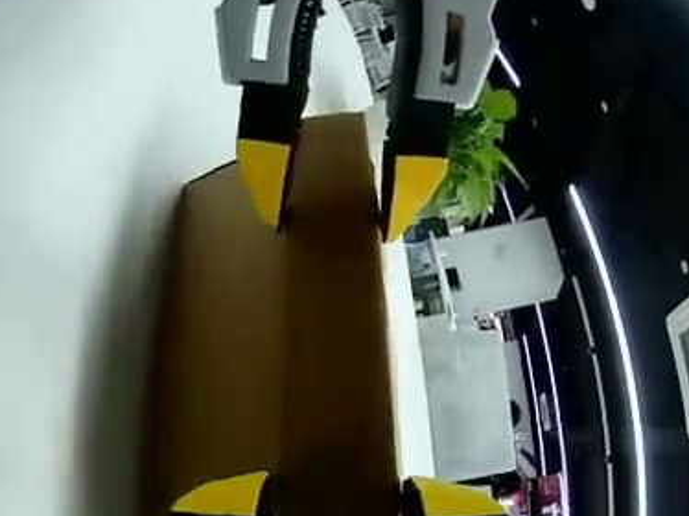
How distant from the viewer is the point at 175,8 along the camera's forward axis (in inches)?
10.76

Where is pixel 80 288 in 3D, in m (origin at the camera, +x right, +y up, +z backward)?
(-0.122, -0.011, -0.149)

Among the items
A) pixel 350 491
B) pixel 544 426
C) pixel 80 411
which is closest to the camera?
pixel 350 491

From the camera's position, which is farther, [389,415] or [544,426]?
[544,426]

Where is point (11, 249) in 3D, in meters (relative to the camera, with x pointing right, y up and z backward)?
(-0.137, 0.009, -0.117)

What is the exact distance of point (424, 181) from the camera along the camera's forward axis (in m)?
0.152

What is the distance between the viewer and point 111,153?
0.186 metres

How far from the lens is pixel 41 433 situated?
10.7 centimetres

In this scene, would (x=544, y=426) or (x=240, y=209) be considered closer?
(x=240, y=209)

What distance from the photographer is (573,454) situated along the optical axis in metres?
4.130

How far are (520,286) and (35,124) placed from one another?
5664 mm

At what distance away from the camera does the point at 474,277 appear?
537.9 centimetres

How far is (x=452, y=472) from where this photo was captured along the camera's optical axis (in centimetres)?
96.1

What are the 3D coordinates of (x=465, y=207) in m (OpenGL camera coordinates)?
(0.236, 0.103, -0.733)

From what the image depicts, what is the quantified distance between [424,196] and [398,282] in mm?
812

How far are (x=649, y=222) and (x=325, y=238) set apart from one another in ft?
11.558

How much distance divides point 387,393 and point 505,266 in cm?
563.3

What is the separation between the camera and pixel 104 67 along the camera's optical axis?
7.34 inches

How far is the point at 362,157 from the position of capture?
0.178m

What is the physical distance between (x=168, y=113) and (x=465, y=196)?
592 millimetres

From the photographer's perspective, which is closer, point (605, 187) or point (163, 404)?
point (163, 404)

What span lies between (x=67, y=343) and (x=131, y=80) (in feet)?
0.576

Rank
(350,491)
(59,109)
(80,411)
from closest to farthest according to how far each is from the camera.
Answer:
(350,491) < (80,411) < (59,109)
